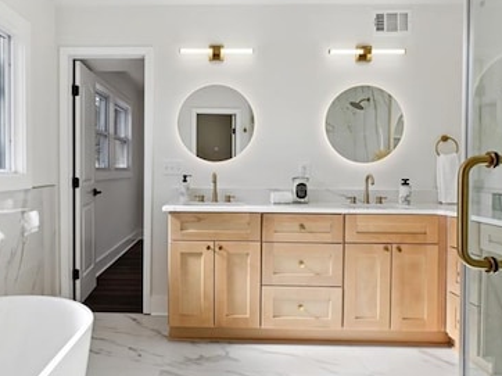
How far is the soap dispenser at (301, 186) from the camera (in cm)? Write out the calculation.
Opposite edges: (303, 165), (300, 203)
True size ≈ 28.2 cm
Apparent size = √((303 - 300)² + (203 - 165)²) = 38 px
Focal length ≈ 410 px
Distance from the camera = focal length × true size / apparent size = 410 × 28.2 / 38 = 304.3 cm
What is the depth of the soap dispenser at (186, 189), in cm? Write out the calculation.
Opposite edges: (186, 173), (184, 202)
True size ≈ 22.1 cm
Apparent size = √((186 - 184)² + (202 - 173)²) = 29 px
Distance from the camera = focal length × true size / apparent size = 410 × 22.1 / 29 = 312.4 cm
